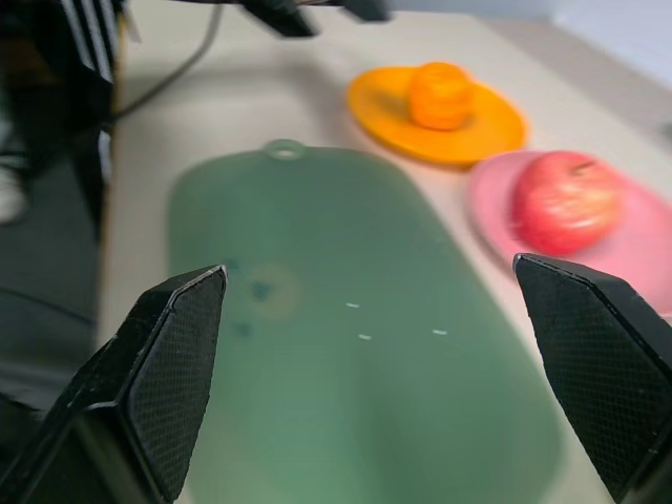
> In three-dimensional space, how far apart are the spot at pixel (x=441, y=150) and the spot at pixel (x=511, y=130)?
Roughly 3.8in.
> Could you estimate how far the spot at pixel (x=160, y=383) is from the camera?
About 2.5in.
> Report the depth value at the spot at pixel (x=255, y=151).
Looks like 14.6in.
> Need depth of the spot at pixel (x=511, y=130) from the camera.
The depth is 17.2in.
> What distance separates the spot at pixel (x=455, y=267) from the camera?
11.9in from the camera.
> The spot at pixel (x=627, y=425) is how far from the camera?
That's 2.5in.
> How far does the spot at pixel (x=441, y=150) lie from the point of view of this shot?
The depth is 15.8in.
